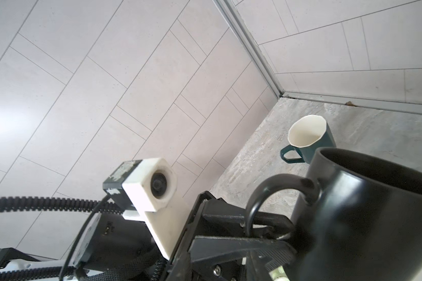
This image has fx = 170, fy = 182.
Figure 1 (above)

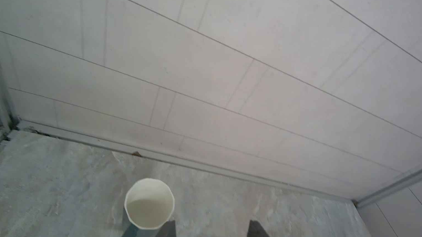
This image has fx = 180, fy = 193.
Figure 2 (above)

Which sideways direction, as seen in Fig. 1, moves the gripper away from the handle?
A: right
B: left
B: left
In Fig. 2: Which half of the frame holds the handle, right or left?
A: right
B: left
B: left
